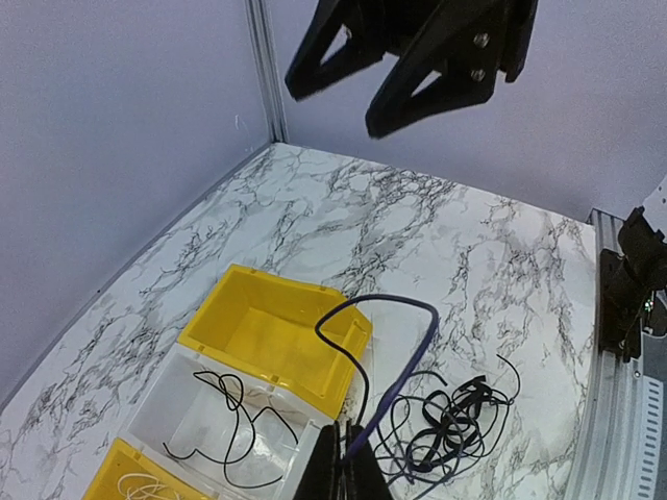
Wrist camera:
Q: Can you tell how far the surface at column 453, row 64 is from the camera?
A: 14.1 centimeters
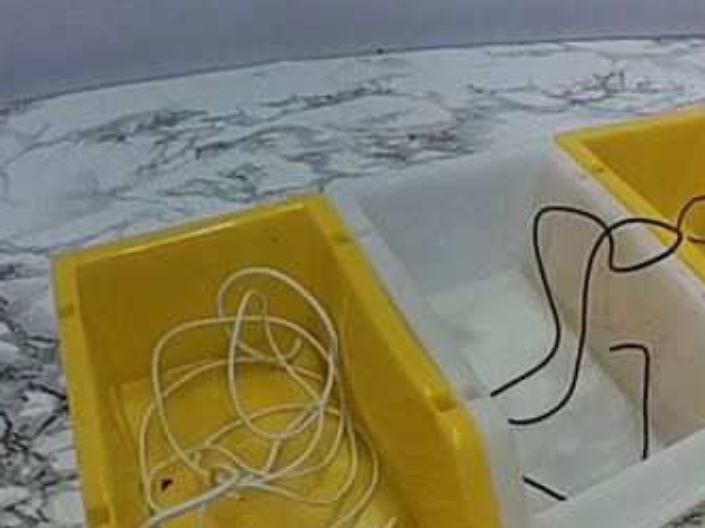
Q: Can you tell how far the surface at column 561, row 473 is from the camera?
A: 28.9 centimeters
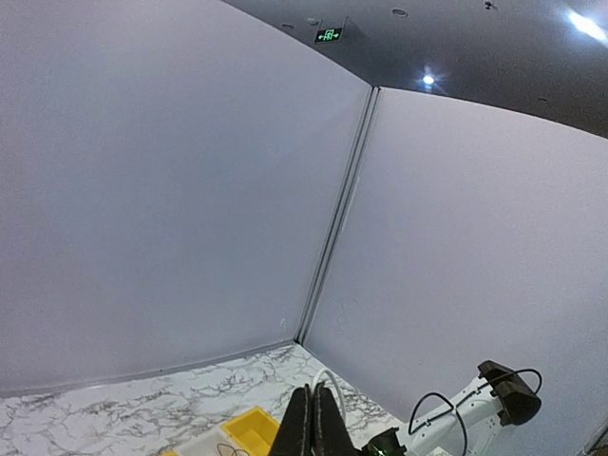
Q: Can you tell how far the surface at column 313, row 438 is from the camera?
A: 7.4 centimeters
